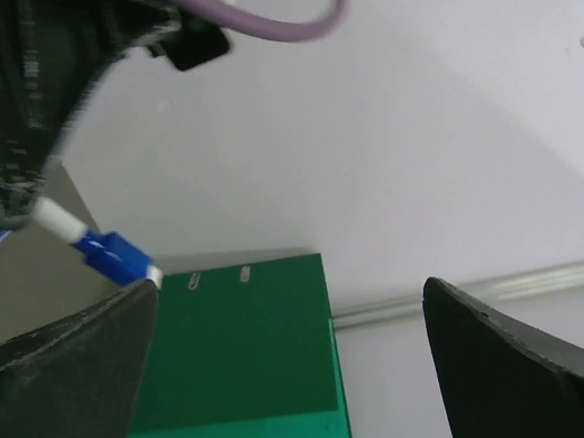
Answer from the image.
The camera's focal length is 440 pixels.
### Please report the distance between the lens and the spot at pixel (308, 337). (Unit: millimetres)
536 millimetres

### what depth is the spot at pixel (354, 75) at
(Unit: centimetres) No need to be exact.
56 centimetres

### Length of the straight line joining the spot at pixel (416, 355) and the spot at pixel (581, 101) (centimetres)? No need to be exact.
43 centimetres

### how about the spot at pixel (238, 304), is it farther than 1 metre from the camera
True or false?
False

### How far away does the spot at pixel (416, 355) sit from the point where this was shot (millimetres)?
688 millimetres

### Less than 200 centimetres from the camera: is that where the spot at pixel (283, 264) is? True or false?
True

